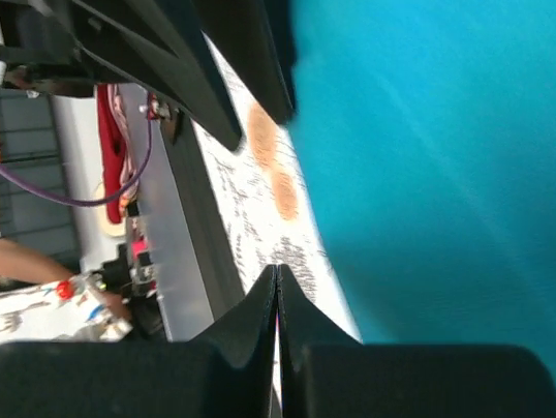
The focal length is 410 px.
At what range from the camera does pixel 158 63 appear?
15.5cm

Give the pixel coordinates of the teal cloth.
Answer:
(445, 153)

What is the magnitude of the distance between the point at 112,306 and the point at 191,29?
3.164 feet

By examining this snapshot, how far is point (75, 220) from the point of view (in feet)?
7.543

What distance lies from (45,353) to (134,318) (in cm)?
109.1

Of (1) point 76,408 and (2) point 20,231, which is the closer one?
(1) point 76,408

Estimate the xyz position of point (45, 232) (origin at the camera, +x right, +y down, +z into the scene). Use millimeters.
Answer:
(-1268, 127, 2208)

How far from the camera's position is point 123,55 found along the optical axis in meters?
0.161

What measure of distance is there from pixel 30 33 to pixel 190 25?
0.988 feet

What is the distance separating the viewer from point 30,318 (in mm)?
955

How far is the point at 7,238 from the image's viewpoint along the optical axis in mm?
2132

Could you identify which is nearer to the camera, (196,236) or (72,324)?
(196,236)

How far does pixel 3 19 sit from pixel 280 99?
1.030 feet

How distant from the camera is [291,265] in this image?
23.5 cm

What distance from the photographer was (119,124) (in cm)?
75.8

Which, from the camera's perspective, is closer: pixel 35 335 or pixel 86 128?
pixel 35 335

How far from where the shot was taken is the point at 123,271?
3.446 ft

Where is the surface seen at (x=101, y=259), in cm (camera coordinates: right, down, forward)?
(-99.4, 28.3, 228.1)
